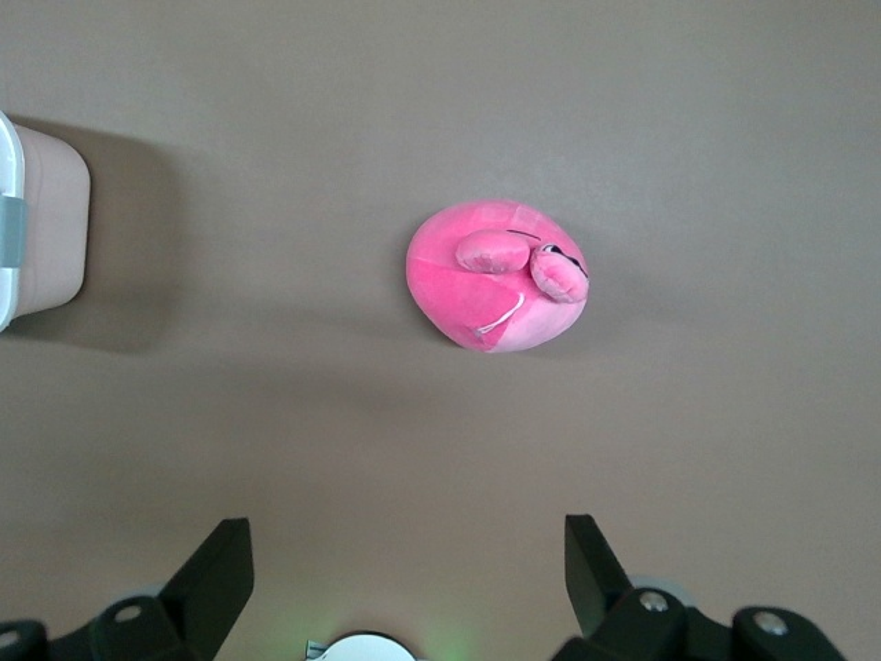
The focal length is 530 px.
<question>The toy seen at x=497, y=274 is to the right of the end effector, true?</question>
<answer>Yep.</answer>
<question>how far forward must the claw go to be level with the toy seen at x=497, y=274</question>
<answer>32 centimetres.</answer>
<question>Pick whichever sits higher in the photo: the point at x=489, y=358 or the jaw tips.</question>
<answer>The point at x=489, y=358.</answer>
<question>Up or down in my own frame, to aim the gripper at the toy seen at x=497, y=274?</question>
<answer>Up.</answer>
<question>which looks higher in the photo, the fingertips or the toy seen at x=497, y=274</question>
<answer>The toy seen at x=497, y=274.</answer>
